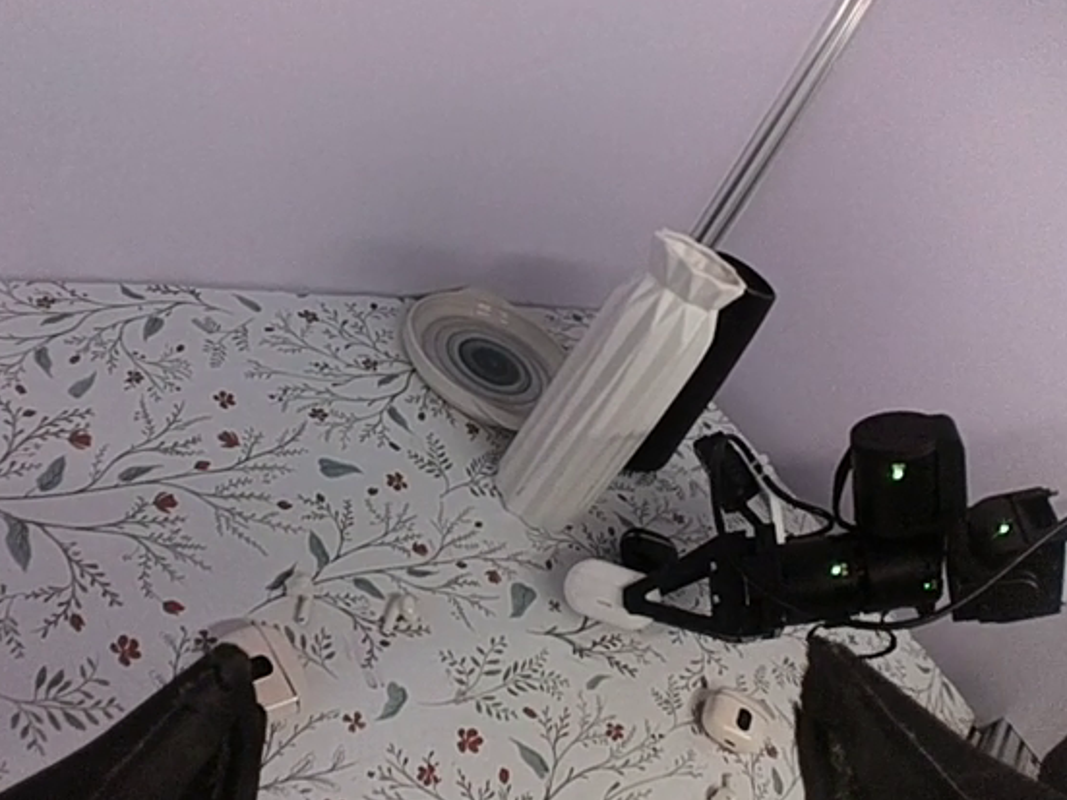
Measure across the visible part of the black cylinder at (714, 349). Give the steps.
Actual size ≈ 20.8 cm
Opposite edges: (663, 466), (751, 267)
Apparent size = √((751 - 663)² + (466 - 267)²) = 218 px
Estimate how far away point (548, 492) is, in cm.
48.4
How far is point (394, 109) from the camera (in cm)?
53.1
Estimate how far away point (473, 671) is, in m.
0.38
